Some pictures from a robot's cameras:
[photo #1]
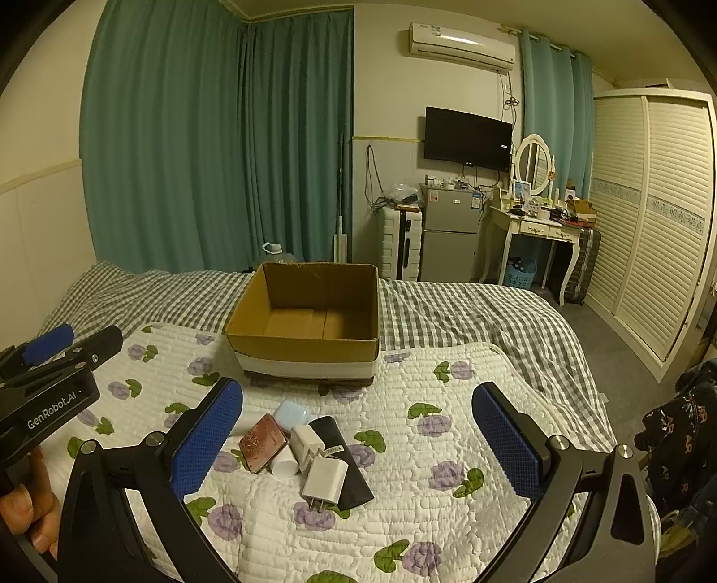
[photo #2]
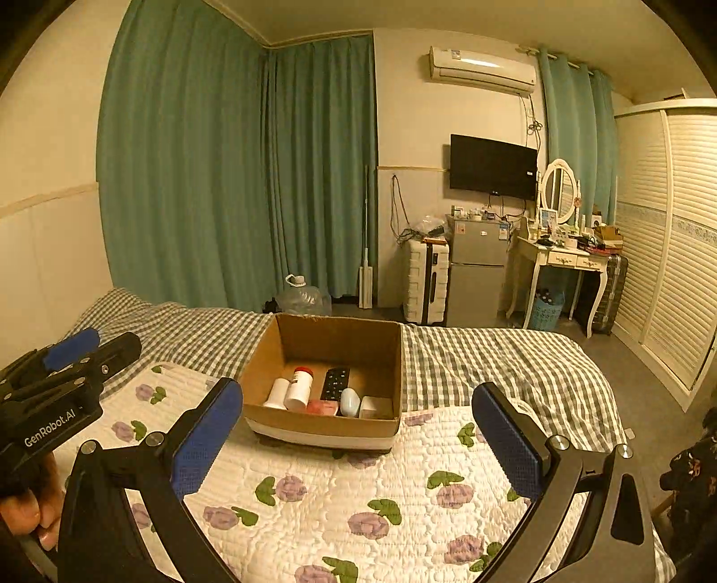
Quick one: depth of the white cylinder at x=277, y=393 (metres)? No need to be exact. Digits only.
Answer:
0.38
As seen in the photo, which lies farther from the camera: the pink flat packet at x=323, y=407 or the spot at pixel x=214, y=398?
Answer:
pink flat packet at x=323, y=407
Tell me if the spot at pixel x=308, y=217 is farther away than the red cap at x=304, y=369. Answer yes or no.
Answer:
Yes.
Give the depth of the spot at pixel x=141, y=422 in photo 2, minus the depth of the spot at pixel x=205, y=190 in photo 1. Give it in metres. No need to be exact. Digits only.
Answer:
-1.17
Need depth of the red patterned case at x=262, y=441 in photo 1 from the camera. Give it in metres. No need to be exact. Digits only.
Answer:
0.29
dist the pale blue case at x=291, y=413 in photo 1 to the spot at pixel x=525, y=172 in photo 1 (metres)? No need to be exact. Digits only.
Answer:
2.32
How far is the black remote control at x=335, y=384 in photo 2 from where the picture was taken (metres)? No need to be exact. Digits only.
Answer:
0.42
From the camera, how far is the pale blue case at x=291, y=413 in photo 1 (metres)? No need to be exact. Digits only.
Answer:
0.36
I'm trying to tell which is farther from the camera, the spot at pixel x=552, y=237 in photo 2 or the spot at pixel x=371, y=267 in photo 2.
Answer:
spot at pixel x=371, y=267 in photo 2
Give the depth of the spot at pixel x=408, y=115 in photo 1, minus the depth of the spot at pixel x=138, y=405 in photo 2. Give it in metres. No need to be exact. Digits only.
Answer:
1.39
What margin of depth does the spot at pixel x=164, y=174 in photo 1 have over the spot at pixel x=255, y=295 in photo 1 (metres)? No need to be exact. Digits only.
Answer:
0.61
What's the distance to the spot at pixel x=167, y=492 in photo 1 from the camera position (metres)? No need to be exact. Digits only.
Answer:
0.04
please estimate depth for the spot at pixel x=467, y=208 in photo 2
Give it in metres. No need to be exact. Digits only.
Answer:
1.90
